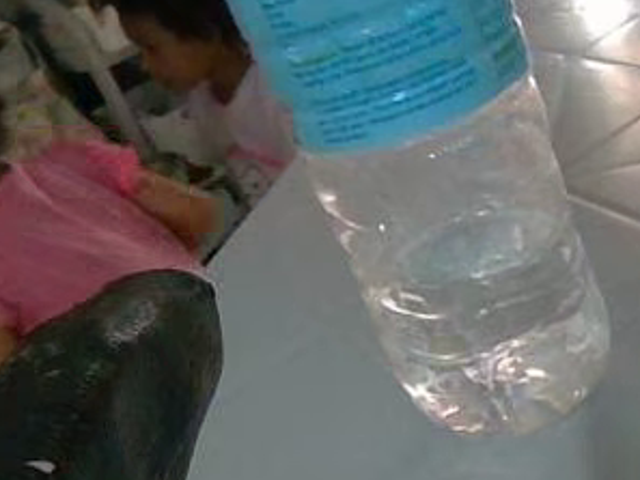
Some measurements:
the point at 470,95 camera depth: 0.20 m
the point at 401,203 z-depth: 0.21 m
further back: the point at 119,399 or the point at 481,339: The point at 481,339
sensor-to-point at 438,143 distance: 0.20 m
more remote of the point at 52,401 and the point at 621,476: The point at 621,476
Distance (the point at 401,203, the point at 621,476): 0.09 m
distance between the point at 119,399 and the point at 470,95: 0.14 m
